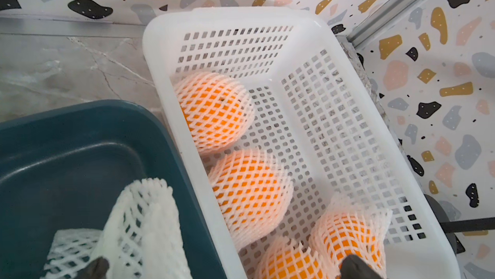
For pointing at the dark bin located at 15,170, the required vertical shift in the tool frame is down.
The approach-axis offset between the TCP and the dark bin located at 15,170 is 12 cm.
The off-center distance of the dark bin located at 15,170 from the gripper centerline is 17 cm left.
